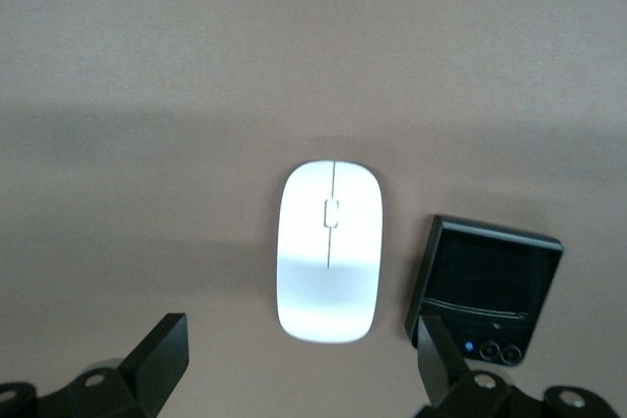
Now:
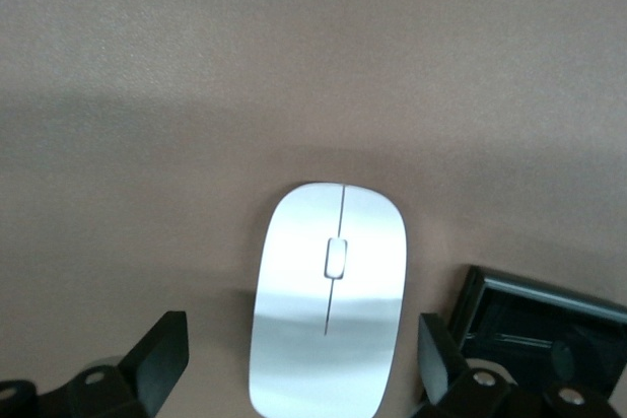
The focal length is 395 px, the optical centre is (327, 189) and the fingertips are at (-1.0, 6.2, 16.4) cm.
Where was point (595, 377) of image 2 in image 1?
[529, 291]
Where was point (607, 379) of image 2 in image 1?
[538, 292]
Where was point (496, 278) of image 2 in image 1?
[451, 221]
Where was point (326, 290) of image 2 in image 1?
[325, 237]
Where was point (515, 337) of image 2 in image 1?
[468, 263]
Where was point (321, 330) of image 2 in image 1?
[324, 267]
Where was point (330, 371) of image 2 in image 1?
[334, 296]
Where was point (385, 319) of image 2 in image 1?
[369, 255]
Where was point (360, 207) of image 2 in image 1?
[347, 176]
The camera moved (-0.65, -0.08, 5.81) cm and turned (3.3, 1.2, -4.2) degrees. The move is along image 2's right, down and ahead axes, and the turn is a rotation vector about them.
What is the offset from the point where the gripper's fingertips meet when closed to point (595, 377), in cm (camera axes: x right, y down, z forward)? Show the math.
Match in image 1: (529, 291)
Lens distortion: small
With the camera's turn undone = (529, 291) rotated by (-3.3, -1.2, 4.2) degrees = (513, 329)
Parallax in x = 513 - 595 = -82 px
Pixels from centre = 513 - 327 = 186 px
Depth = (focal length * move right - pixels from centre * move ahead) / parallax = (395 * (-0.65) - 186 * 5.81) / (-82) = (-256.75 - 1080.66) / (-82) = -1337.41 / (-82) = 16.3 cm
Right of the camera ≈ 11.2 cm
Down from the camera ≈ 7.9 cm
From the fingertips = (right, down, depth) - fingertips = (11.2, 7.9, 16.3) - (-1.0, 6.2, 16.4) = (12.2, 1.7, -0.1) cm
Would the fingertips close on that exact spot? no
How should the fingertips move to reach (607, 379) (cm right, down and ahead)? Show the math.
Match in image 1: (538, 292)
Lens distortion: small
With the camera's turn undone = (538, 292) rotated by (-3.3, -1.2, 4.2) degrees = (522, 331)
Parallax in x = 522 - 607 = -85 px
Pixels from centre = 522 - 327 = 195 px
Depth = (focal length * move right - pixels from centre * move ahead) / parallax = (395 * (-0.65) - 195 * 5.81) / (-85) = (-256.75 - 1132.95) / (-85) = -1389.7 / (-85) = 16.3 cm
Right of the camera = (x - centre x) * depth / focal length = (607 - 327) * 16.3 / 395 = 11.6 cm
Down from the camera = (y - centre y) * depth / focal length = (379 - 189) * 16.3 / 395 = 7.8 cm
From the fingertips = (right, down, depth) - fingertips = (11.6, 7.8, 16.3) - (-1.0, 6.2, 16.4) = (12.6, 1.6, -0.1) cm
Would the fingertips close on that exact spot? no
